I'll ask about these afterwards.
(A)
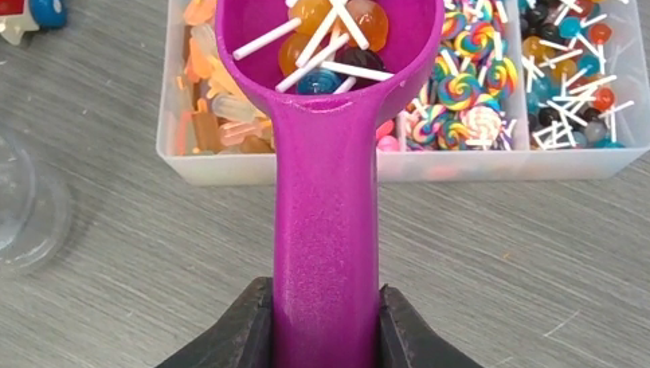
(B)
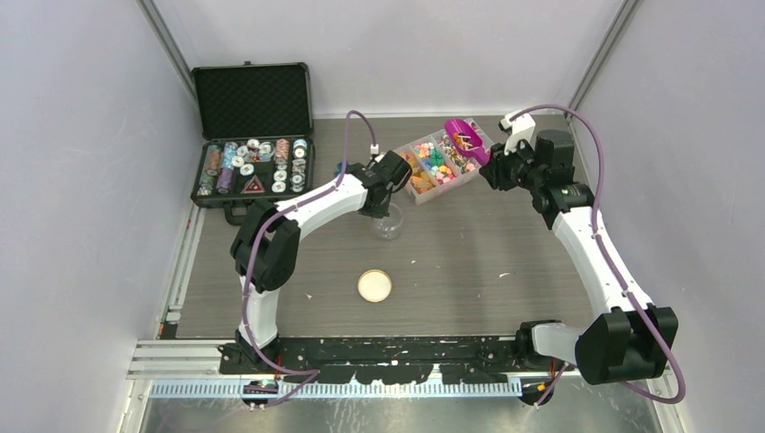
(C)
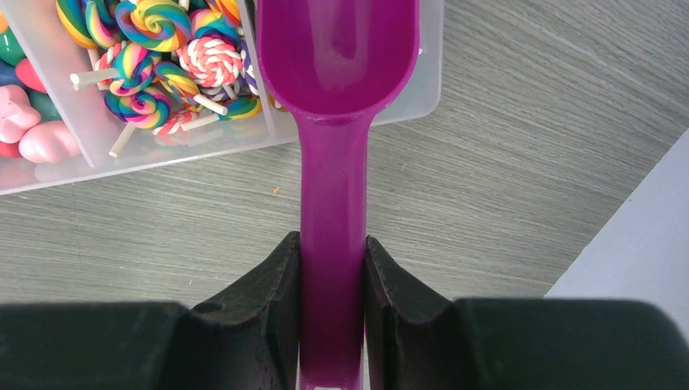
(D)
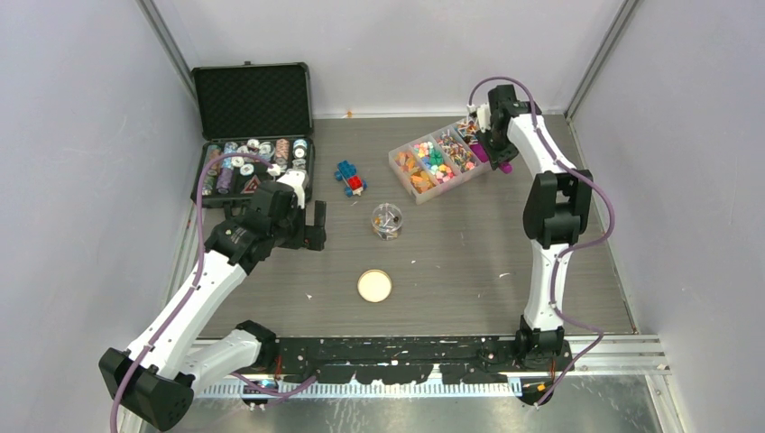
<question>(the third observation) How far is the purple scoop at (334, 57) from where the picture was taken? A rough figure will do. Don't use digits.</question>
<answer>Twelve centimetres</answer>
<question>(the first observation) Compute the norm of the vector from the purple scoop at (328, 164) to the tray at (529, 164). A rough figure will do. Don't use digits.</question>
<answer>Twenty-six centimetres</answer>
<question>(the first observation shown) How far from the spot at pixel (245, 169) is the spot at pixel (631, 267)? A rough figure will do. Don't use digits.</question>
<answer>Twenty-five centimetres</answer>
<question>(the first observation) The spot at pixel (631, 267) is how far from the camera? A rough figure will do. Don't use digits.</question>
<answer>Thirty-six centimetres</answer>
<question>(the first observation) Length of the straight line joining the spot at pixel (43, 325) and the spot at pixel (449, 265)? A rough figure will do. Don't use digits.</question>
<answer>Twenty-six centimetres</answer>
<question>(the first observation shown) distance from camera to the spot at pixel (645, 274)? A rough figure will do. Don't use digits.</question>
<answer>Thirty-six centimetres</answer>
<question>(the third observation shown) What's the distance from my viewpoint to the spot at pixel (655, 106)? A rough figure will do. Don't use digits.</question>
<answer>Twenty-five centimetres</answer>
